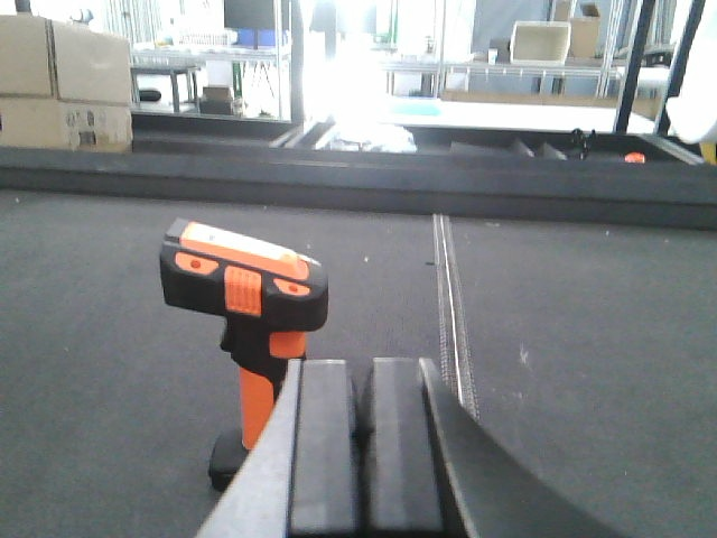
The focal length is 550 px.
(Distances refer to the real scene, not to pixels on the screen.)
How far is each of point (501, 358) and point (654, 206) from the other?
0.520 m

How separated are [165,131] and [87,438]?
1.682 meters

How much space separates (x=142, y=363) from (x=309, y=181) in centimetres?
50.0

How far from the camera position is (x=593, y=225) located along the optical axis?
91.5 centimetres

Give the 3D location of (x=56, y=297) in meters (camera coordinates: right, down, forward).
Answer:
(-0.345, 0.054, 0.645)

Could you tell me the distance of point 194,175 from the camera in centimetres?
97.2

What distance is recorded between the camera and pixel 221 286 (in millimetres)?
322

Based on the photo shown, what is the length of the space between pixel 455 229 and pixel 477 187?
94mm

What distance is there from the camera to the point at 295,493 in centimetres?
8.0

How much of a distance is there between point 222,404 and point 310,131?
56.74 inches

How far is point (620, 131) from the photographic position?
1896 millimetres

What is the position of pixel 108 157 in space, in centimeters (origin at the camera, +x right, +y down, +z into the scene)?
(-43.3, -16.2, 97.7)

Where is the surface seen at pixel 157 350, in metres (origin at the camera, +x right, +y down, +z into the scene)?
(-0.195, 0.098, 0.548)

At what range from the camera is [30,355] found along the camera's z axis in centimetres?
53.5

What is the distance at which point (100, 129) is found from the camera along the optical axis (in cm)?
111.0

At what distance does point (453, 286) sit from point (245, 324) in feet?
1.306

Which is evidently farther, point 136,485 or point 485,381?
point 485,381

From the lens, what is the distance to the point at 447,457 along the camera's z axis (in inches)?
3.30

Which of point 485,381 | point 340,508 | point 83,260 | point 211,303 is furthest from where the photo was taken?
point 83,260

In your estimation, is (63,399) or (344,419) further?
(63,399)

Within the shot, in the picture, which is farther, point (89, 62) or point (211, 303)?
point (89, 62)

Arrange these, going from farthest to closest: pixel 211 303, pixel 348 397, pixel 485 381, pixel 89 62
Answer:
pixel 89 62 → pixel 485 381 → pixel 211 303 → pixel 348 397

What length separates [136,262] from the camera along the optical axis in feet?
2.422
